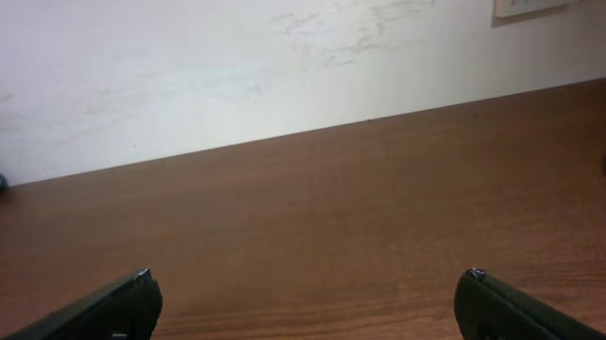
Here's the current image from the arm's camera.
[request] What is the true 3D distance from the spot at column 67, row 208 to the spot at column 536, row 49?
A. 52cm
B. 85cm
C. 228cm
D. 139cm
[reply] B
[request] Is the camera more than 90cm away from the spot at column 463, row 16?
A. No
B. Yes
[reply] A
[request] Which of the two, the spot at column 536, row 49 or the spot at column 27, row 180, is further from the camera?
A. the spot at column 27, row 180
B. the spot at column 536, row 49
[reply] A
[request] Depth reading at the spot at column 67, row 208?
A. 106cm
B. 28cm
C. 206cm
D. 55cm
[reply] D
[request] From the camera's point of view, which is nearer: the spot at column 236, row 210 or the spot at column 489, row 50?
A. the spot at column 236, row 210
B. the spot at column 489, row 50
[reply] A
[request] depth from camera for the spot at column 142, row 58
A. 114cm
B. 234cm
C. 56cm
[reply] C
